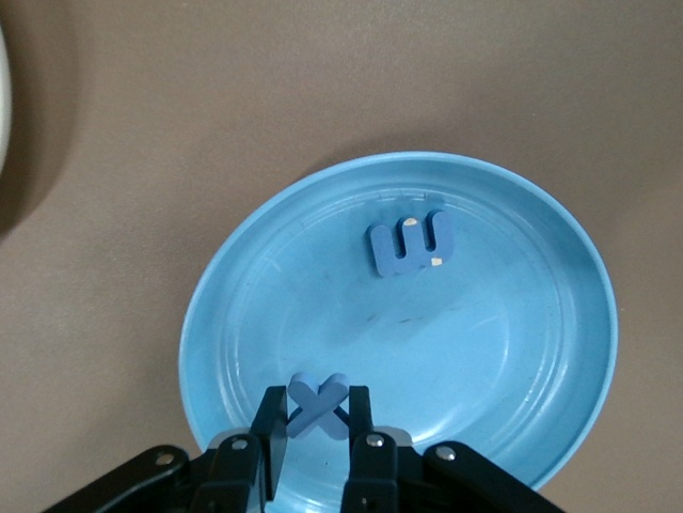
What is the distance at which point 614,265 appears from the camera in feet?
0.68

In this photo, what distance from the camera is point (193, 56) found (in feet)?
0.55

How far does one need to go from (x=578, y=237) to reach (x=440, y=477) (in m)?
0.12

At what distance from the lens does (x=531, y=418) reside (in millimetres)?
215

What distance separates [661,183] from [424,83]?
0.13 meters

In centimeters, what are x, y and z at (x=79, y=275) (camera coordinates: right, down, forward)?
(-12.1, 0.8, 18.8)

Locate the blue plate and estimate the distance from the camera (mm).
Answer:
(555, 321), 203 mm

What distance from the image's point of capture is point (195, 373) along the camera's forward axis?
0.18 m

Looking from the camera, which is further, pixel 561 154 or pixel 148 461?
pixel 561 154

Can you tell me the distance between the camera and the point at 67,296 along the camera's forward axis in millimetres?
190

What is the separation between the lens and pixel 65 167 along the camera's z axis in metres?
0.17

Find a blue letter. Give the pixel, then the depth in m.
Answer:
(411,244), 0.182 m

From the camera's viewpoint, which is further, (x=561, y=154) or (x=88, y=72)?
(x=561, y=154)

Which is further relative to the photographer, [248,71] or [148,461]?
[248,71]

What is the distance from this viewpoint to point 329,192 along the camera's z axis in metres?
0.17

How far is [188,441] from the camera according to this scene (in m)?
0.22

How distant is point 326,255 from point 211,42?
0.10m

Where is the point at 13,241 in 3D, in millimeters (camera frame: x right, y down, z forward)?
(-146, -8, 181)

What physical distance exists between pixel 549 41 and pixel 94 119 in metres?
0.20
